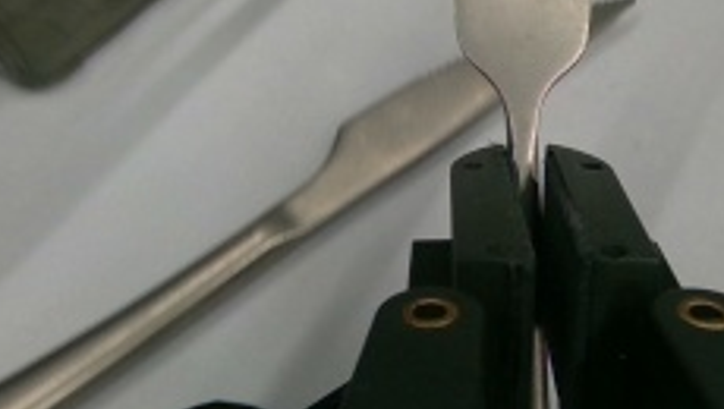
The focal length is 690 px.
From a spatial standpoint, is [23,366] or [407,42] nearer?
[23,366]

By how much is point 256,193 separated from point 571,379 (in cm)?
11.1

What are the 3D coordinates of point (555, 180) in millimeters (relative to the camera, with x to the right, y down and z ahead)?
(28, -3, 95)

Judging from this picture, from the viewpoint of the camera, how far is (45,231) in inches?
6.86

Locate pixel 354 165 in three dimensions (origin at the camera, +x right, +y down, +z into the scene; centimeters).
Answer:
(-0.1, -1.0, 17.2)

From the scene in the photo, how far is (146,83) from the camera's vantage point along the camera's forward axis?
0.645 ft

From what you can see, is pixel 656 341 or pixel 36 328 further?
pixel 36 328

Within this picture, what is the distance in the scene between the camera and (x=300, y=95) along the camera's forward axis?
19.1 cm

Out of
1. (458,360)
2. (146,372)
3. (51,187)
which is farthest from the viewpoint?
(51,187)

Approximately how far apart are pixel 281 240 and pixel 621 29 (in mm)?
119

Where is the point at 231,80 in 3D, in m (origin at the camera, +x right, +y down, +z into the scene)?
(-0.035, -0.035, 0.195)

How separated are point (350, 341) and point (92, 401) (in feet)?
0.174

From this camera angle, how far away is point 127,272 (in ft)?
0.548

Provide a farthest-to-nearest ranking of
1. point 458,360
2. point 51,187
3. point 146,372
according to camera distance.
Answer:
point 51,187 → point 146,372 → point 458,360

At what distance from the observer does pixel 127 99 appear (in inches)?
7.63

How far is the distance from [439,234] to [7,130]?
11.5 centimetres

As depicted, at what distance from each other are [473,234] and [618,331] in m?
0.020

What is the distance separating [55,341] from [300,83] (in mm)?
86

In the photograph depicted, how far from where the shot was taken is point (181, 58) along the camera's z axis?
0.200m

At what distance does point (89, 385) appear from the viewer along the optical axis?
0.494 ft

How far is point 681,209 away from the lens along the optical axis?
163 mm

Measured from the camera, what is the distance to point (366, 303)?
0.158m
